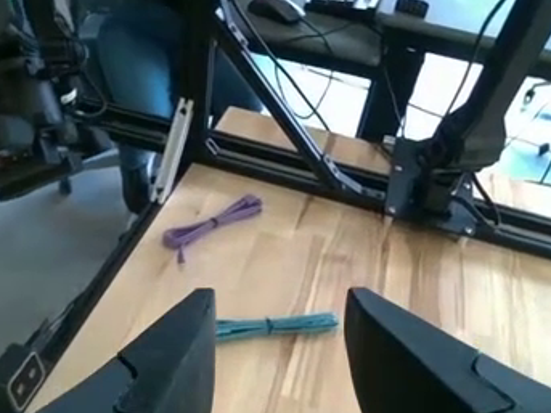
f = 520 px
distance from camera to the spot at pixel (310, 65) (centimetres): 109
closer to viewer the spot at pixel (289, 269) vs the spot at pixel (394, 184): spot at pixel (289, 269)
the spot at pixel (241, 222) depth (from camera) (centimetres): 72
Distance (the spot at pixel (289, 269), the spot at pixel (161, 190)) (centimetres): 22
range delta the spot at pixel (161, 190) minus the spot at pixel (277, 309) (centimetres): 12
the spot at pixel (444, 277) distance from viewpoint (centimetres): 70
